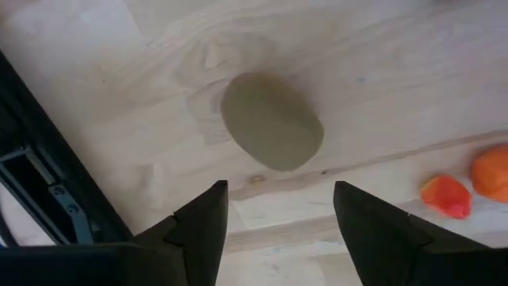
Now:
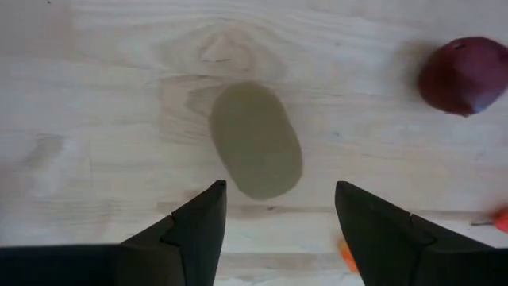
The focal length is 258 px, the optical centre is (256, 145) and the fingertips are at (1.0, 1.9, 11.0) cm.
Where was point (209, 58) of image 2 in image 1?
[210, 66]
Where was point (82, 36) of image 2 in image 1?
[129, 91]
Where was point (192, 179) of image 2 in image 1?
[244, 165]
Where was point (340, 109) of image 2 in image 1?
[352, 52]
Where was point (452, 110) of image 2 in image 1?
out of view
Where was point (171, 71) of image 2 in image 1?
[190, 89]
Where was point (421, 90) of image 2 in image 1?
out of view
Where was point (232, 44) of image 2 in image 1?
[221, 46]
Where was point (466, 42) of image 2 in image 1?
out of view
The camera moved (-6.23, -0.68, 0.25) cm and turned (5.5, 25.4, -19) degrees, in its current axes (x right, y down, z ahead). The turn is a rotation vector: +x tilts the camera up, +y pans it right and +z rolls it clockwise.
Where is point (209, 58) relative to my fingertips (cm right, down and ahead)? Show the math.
Match in image 1: (210, 66)
Lens distortion: small
With the camera's turn undone = (210, 66) rotated by (-5.5, -25.4, 19) degrees = (110, 48)
Parallax in x = 110 − 209 = -99 px
Pixels from centre = 110 − 256 = -146 px
Depth = (focal length × move right − pixels from centre × move ahead) / parallax = (258 × (-6.23) − (-146) × 0.25) / (-99) = (-1607.34 − (-36.5)) / (-99) = -1570.84 / (-99) = 15.9 cm
Right of the camera = (x − centre x) × depth / focal length = (209 − 256) × 15.9 / 258 = -2.9 cm
Down from the camera = (y − centre y) × depth / focal length = (58 − 145) × 15.9 / 258 = -5.4 cm
Offset = (right, down, depth) − fingertips = (-2.9, -5.4, 15.9) − (1.0, 1.9, 11.0) = (-3.9, -7.3, 4.9) cm
Between the fingers? no
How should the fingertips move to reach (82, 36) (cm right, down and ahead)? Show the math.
Match in image 1: (129, 91)
Lens distortion: small
With the camera's turn undone = (129, 91) rotated by (-5.5, -25.4, 19) degrees = (-23, 25)
Parallax in x = -23 − 82 = -105 px
Pixels from centre = -23 − 256 = -279 px
Depth = (focal length × move right − pixels from centre × move ahead) / parallax = (258 × (-6.23) − (-279) × 0.25) / (-105) = (-1607.34 − (-69.75)) / (-105) = -1537.59 / (-105) = 14.6 cm
Right of the camera = (x − centre x) × depth / focal length = (82 − 256) × 14.6 / 258 = -9.8 cm
Down from the camera = (y − centre y) × depth / focal length = (36 − 145) × 14.6 / 258 = -6.2 cm
Offset = (right, down, depth) − fingertips = (-9.8, -6.2, 14.6) − (1.0, 1.9, 11.0) = (-10.8, -8.1, 3.6) cm
Between the fingers? no
